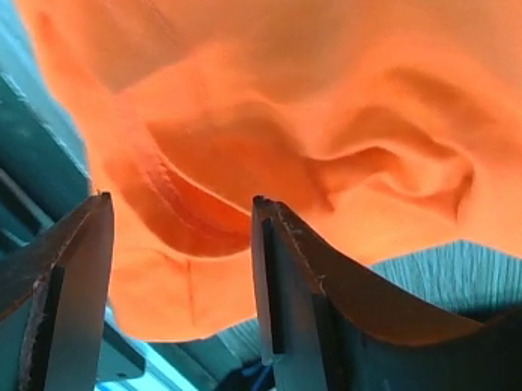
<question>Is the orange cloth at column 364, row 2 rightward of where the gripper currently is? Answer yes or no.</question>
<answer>yes</answer>
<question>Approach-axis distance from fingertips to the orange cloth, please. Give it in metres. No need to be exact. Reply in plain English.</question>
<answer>The axial distance from the jaws to the orange cloth is 0.03 m.</answer>
